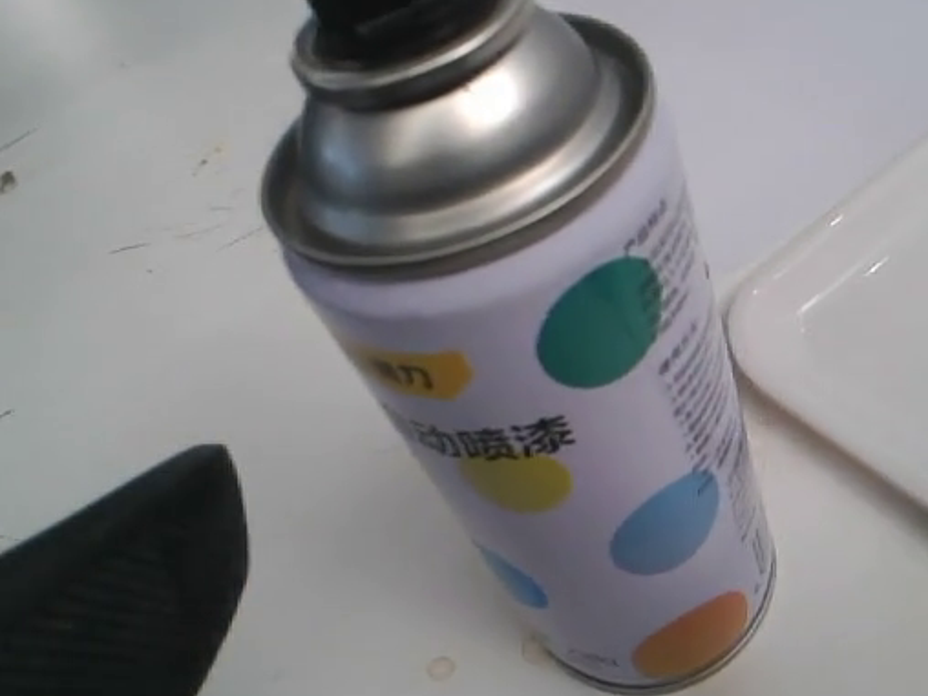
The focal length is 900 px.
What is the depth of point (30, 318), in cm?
36.4
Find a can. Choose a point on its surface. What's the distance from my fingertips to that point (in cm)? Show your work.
Where the fingertips would meet: at (594, 557), depth: about 12.0 cm
Can: at (547, 399), depth: about 12.7 cm
Forward = object depth - fingertip depth = 12.7 - 12.0 = 0.7 cm
Right of the fingertips: about -0.7 cm
Down from the fingertips: about -2.0 cm
Total distance = sqrt(forward^2 + right^2 + down^2) = sqrt(0.7^2 + (-0.7)^2 + (-2.0)^2) = 2.2 cm
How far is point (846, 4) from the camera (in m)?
0.372
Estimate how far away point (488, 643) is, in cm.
21.8
